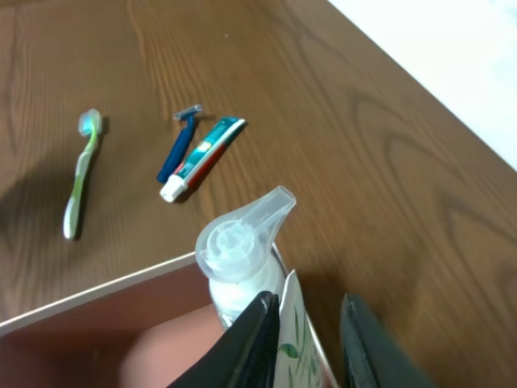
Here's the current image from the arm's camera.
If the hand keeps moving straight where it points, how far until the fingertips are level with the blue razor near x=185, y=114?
Approx. 38cm.

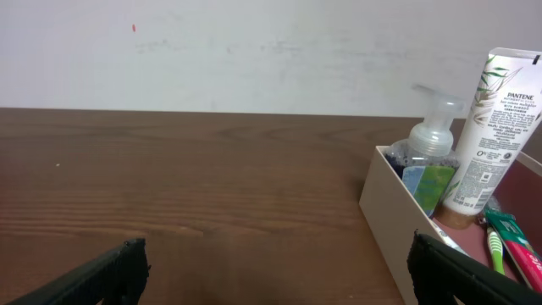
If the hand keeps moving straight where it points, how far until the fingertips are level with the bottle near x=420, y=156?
Approx. 19cm.

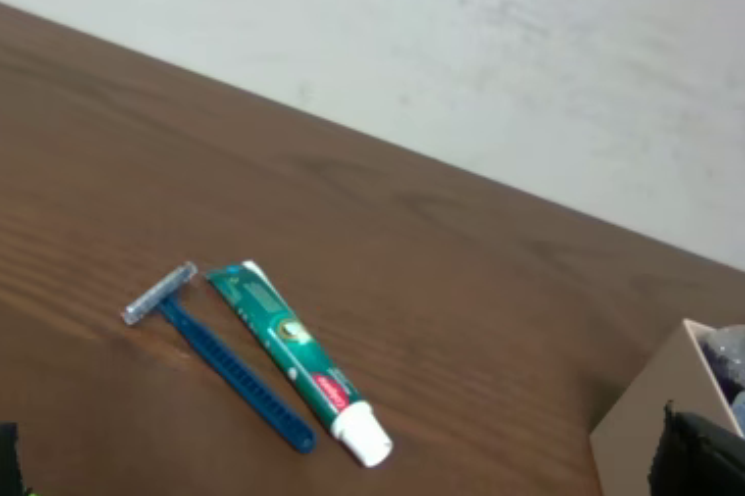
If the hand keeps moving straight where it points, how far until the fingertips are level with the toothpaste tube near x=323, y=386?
Approx. 18cm.

